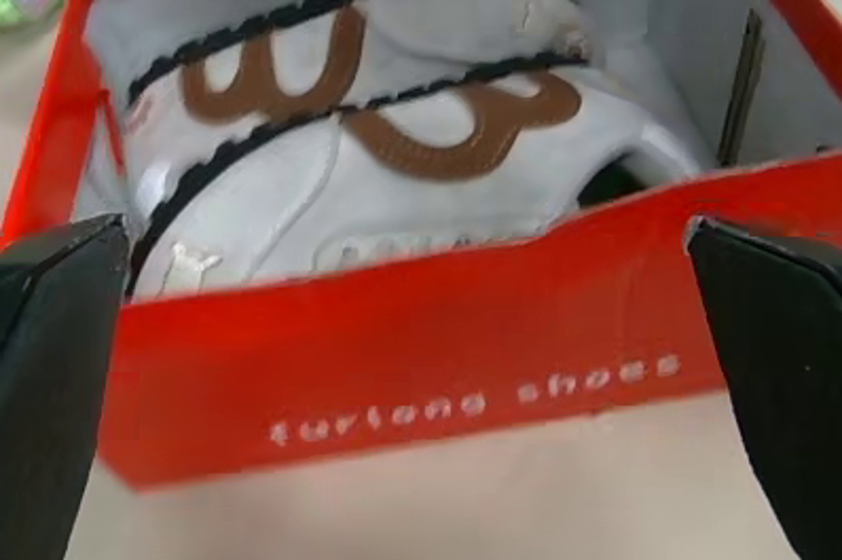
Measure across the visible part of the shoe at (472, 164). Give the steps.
Physical span: about 12.9 cm
Edges: (149, 231), (661, 126)
Span in the image = sqrt((661 - 149)^2 + (231 - 126)^2) = 523 px
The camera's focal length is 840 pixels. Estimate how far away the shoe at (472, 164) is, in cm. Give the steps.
Depth = focal length * physical span / span in the image = 840 * 12.9 / 523 = 20.7 cm
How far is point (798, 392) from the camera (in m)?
0.081
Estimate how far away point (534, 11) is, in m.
0.233
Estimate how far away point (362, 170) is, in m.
0.202
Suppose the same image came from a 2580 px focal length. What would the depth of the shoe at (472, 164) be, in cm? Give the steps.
Depth = focal length * physical span / span in the image = 2580 * 12.9 / 523 = 63.6 cm
